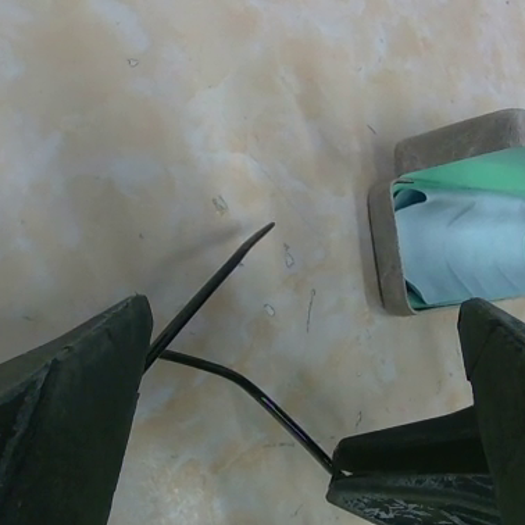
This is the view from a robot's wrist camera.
Question: The light blue cloth located at x=463, y=238 sideways from the fingers: how far?
Options: 90 mm to the left | 90 mm to the right
Answer: 90 mm to the right

Question: Work out how far left or right the lid located at x=506, y=150 is from the claw.
Options: 80 mm to the right | 80 mm to the left
Answer: 80 mm to the right

Question: Along the approach vector, what's the offset from the TCP to the light blue cloth located at x=463, y=238?
Options: 57 mm | 119 mm
Answer: 119 mm

